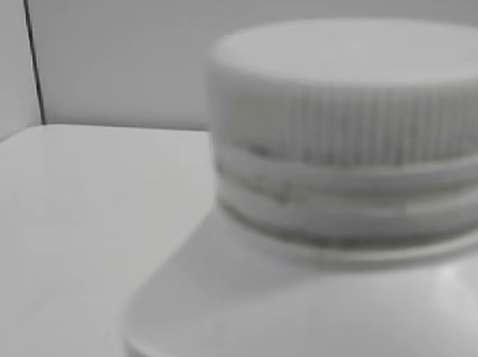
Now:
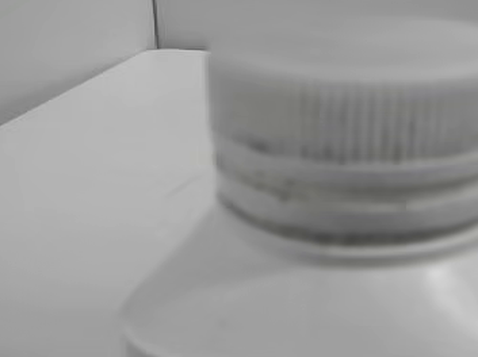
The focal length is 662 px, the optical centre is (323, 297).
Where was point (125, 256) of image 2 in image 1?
out of view
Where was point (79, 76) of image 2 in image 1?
out of view
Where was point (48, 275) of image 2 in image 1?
out of view
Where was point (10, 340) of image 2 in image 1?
out of view
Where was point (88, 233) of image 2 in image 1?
out of view
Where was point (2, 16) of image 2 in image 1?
out of view
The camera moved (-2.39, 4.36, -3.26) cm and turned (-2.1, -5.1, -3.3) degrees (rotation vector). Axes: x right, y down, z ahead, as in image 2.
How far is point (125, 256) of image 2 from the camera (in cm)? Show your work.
Same point in image 1: out of view, so can't triangulate
Depth by eye ≈ 31.1 cm
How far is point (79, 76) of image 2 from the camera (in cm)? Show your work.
Same point in image 1: out of view, so can't triangulate
Depth by eye ≈ 56.3 cm
